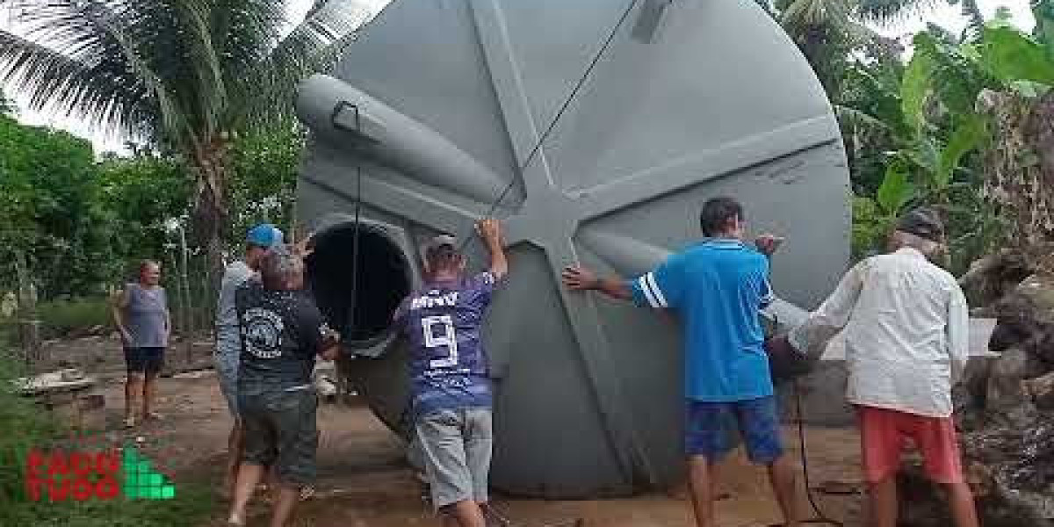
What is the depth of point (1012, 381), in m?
4.934
